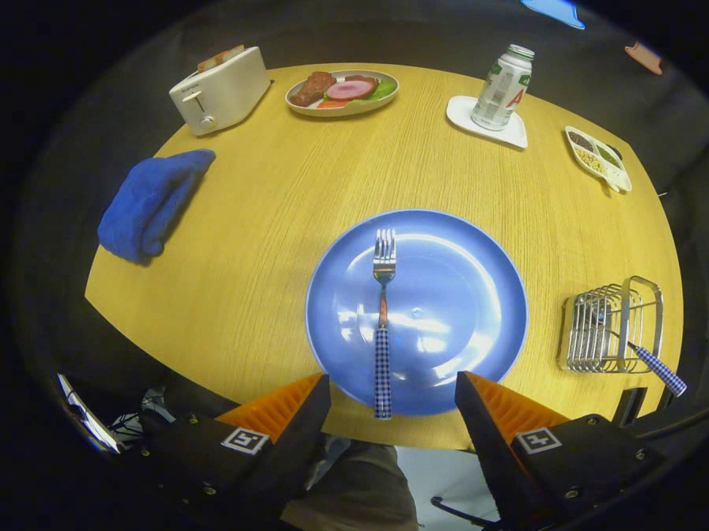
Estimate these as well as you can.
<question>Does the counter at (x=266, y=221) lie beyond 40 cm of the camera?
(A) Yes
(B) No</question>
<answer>B</answer>
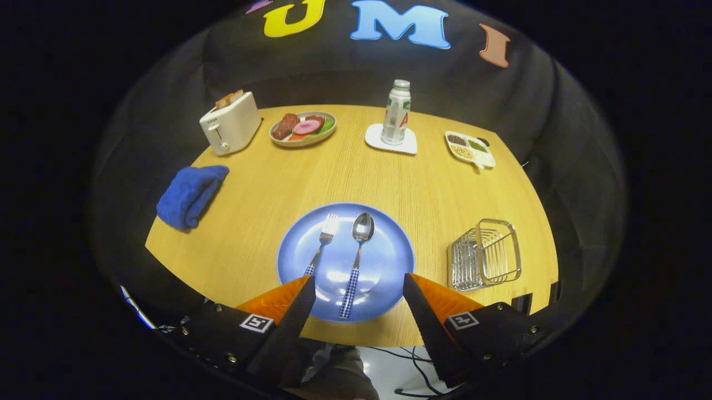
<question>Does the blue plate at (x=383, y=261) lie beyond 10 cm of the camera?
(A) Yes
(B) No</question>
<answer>A</answer>
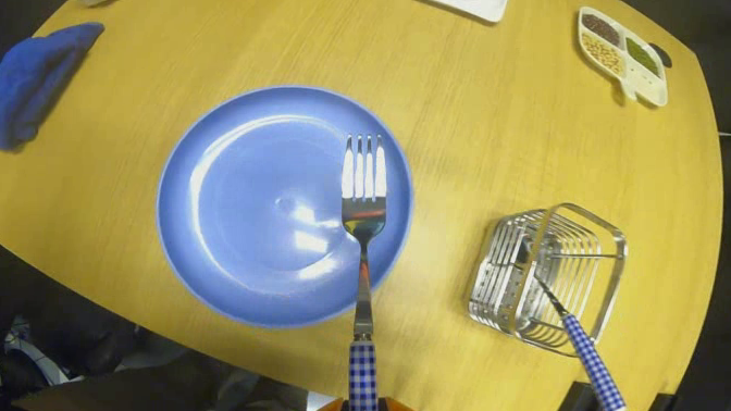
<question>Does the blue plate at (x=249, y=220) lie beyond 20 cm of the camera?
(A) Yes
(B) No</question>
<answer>A</answer>
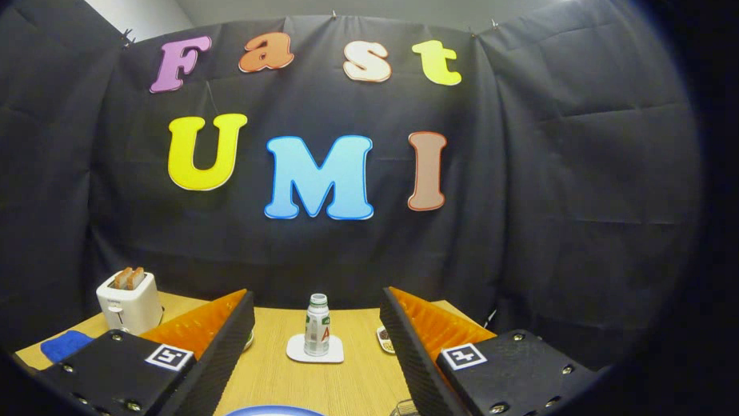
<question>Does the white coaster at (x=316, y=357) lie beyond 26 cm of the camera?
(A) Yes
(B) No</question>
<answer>A</answer>
